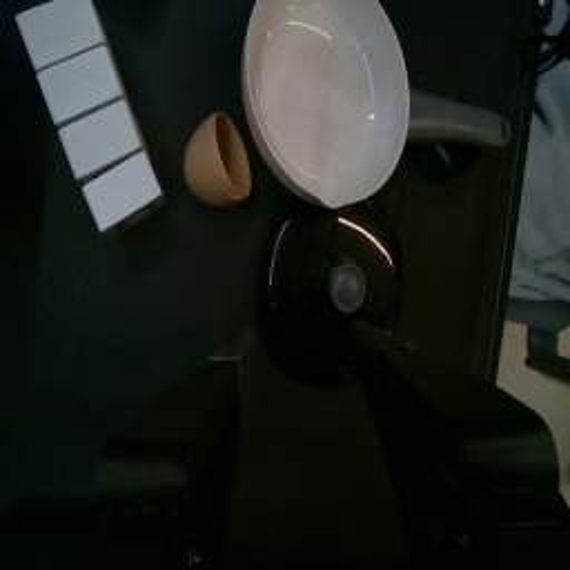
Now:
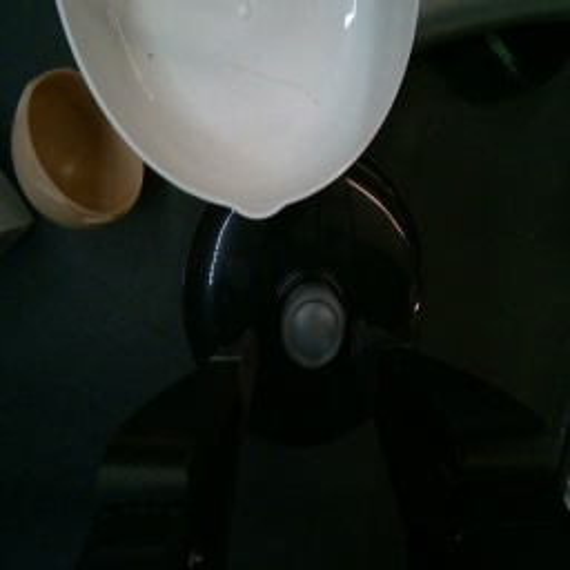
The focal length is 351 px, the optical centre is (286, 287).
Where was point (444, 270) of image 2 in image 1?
[415, 279]
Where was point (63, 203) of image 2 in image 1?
[224, 180]
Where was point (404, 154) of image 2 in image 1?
[394, 203]
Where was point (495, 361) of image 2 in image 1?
[445, 347]
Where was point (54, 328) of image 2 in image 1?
[161, 281]
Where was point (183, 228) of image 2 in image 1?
[261, 224]
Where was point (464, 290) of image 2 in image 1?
[426, 295]
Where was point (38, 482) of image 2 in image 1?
[122, 408]
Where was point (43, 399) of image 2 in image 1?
[141, 336]
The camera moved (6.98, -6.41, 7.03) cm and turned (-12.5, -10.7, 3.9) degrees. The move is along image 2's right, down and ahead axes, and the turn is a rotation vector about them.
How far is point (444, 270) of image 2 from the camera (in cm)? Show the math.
Same point in image 1: (415, 279)
Lens distortion: small
Without the rotation = (415, 279) rotated by (12.5, 10.7, -3.9) degrees = (498, 183)
Shift in y = 183 - 270 = -87 px
Pixels from centre = 183 - 287 = -104 px
Depth = (focal length * move down - pixels from centre * move ahead) / shift = (351 * (-6.41) - (-104) * 7.03) / (-87) = (-2249.91 - (-731.12)) / (-87) = -1518.79 / (-87) = 17.5 cm
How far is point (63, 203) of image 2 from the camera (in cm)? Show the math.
Same point in image 1: (224, 180)
Lens distortion: small, but non-square pixels can throw off triangulation
Depth ~ 11.4 cm
